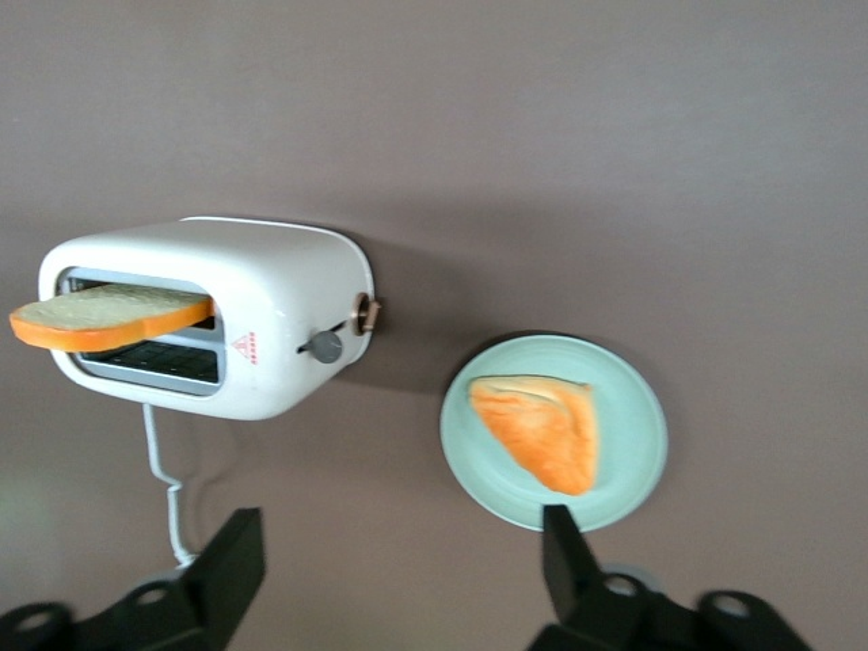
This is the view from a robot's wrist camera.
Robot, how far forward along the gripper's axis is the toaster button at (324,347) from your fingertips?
8.7 inches
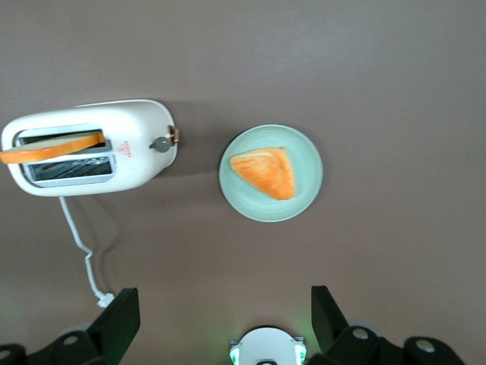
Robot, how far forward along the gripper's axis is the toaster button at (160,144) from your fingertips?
11.7 inches
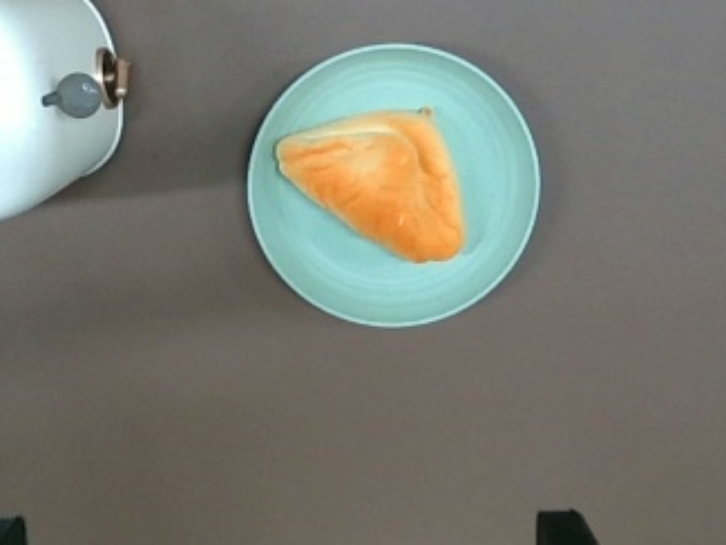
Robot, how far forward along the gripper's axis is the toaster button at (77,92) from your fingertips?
12.3 inches
